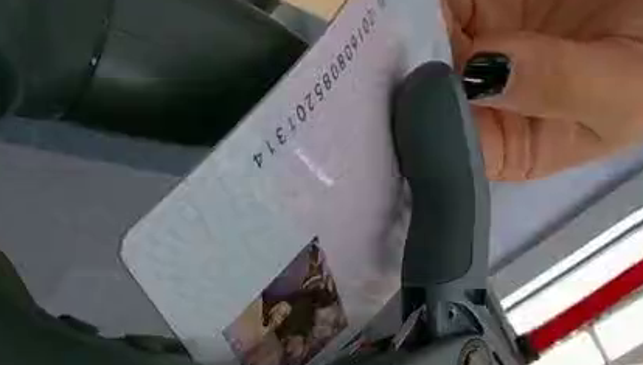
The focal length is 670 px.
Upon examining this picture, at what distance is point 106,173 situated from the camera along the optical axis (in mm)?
1948

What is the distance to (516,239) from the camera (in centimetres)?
348.4

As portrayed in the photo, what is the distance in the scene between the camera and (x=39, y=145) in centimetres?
177.8

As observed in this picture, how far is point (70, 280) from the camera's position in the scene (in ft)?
7.547

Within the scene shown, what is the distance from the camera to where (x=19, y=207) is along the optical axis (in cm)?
192.7

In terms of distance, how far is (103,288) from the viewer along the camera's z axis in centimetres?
241.0

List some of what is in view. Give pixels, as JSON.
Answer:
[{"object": "card", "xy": [286, 218]}]
